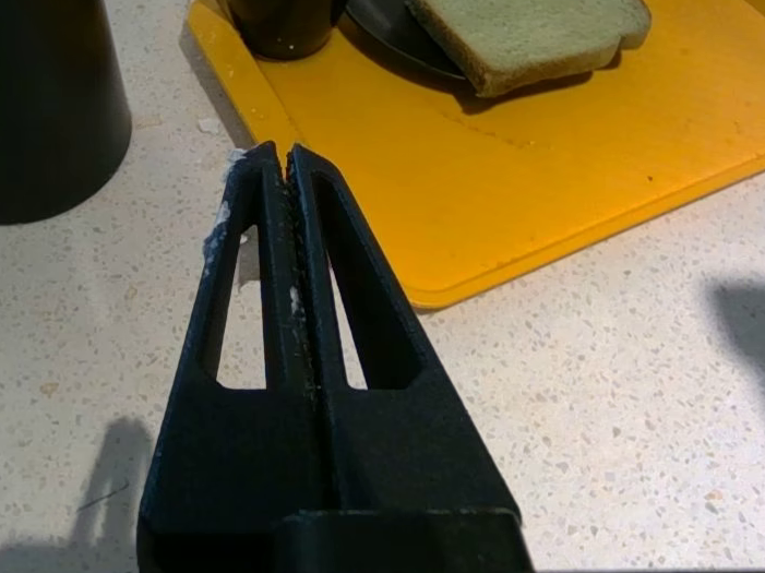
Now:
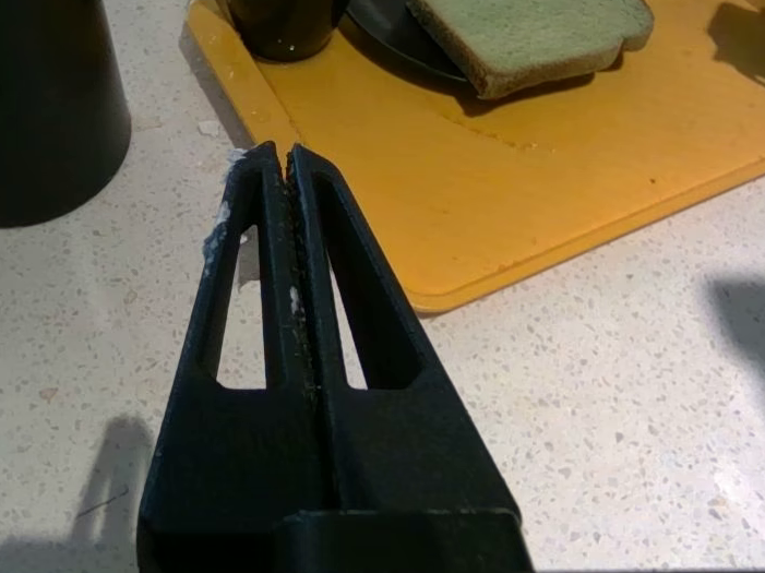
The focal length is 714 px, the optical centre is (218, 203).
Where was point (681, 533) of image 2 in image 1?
[677, 526]
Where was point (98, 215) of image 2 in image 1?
[99, 212]
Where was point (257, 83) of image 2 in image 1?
[256, 81]
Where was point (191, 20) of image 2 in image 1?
[191, 18]
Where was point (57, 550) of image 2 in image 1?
[58, 543]
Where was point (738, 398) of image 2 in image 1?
[734, 394]
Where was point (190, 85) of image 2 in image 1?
[190, 83]
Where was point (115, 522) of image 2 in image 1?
[115, 516]
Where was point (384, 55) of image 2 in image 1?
[383, 53]
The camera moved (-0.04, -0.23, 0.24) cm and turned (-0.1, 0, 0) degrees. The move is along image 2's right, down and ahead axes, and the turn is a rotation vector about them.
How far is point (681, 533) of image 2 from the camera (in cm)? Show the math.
Same point in image 1: (677, 526)
Lens distortion: small
Without the rotation = (677, 526) rotated by (0.1, 0, 0) degrees = (677, 524)
Disparity in y = 524 - 533 = -9 px, too small to triangulate
Estimated depth ≈ 31.5 cm
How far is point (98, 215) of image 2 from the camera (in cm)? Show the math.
Same point in image 1: (99, 212)
Lens distortion: small
Without the rotation = (99, 212) rotated by (0.1, 0, 0) degrees = (99, 211)
Disparity in y = 211 - 215 = -4 px, too small to triangulate
Estimated depth ≈ 40.6 cm
